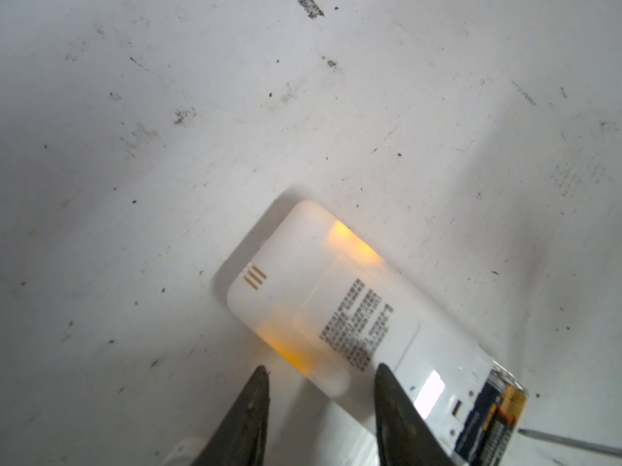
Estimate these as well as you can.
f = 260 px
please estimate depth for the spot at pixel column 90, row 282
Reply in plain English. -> Its depth is about 4.2 inches.
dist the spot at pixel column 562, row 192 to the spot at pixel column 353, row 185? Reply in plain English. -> Straight line: 5.2 inches.
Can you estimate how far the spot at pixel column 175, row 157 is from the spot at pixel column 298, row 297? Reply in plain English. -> ~3.2 inches
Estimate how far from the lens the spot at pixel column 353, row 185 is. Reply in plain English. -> About 5.2 inches from the camera.
